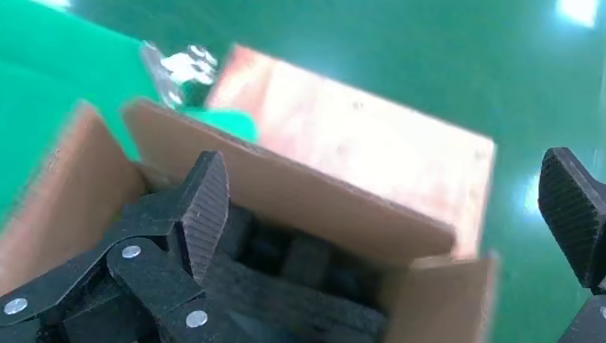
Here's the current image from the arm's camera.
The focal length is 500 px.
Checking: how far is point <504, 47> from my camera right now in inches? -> 20.9 in
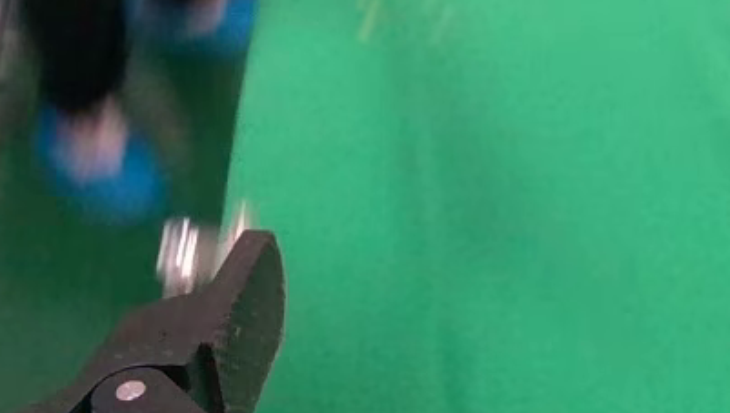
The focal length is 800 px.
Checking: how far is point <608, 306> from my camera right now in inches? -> 22.6 in
